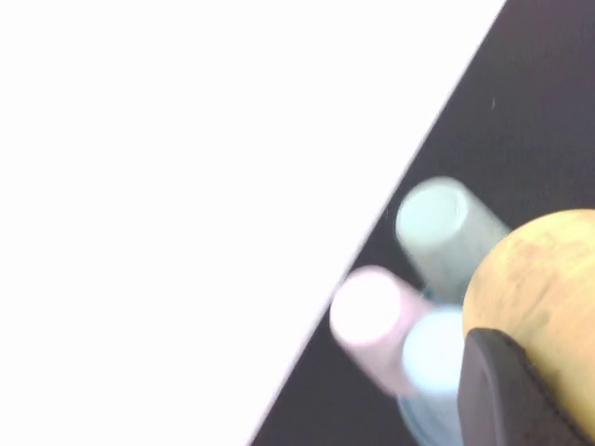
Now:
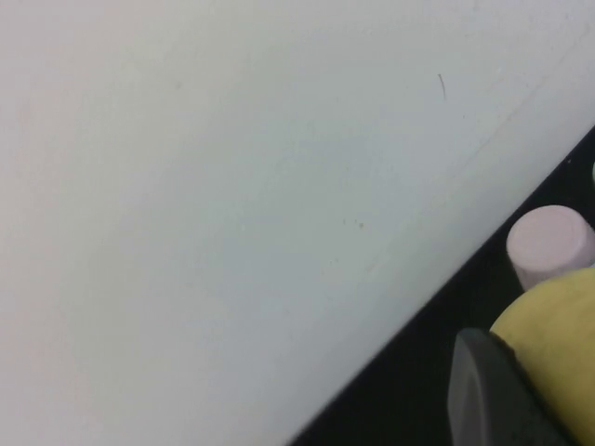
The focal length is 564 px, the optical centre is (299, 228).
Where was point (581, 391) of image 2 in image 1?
on the gripper
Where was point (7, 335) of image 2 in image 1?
out of view
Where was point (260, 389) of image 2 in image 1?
out of view
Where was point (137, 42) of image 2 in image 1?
out of view
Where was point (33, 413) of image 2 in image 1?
out of view
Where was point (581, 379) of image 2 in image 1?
on the gripper
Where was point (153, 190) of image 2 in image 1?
out of view
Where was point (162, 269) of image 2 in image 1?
out of view
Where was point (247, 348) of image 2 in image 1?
out of view
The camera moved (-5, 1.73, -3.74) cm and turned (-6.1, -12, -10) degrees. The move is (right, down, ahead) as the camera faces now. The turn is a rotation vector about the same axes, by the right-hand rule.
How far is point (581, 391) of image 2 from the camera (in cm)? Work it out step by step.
In image 1: it moves with the camera, so can't triangulate
Depth ≈ 9.9 cm
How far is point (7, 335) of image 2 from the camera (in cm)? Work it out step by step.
In image 1: out of view, so can't triangulate
Depth ≈ 44.3 cm
